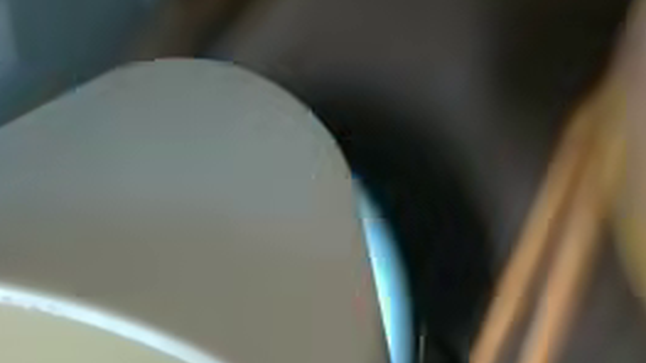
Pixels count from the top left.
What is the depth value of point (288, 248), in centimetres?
Its depth is about 8.9 centimetres.
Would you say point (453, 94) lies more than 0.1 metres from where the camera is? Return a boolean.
true
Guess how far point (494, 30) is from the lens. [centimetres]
Estimated at 24.8 centimetres.
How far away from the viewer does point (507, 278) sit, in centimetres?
That's 24.9 centimetres.
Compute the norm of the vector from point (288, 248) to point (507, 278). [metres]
~0.173 metres
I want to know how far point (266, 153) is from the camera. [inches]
4.4 inches or so.
